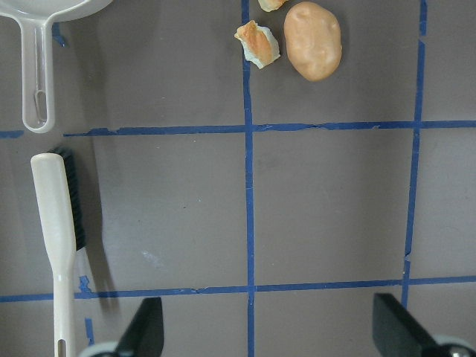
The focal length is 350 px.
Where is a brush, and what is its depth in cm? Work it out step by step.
Location: (53, 170)
Edge pixels: (51, 150), (75, 337)
Span in pixels = sqrt((75 - 51)**2 + (337 - 150)**2) = 189 px
Real span ~ 24.1 cm
Distance = focal length * real span / span in pixels = 350 * 24.1 / 189 = 44.6 cm
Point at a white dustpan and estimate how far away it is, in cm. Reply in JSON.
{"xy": [35, 16], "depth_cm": 40.5}
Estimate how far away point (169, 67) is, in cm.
45.5
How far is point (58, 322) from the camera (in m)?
0.43
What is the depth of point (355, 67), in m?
0.46
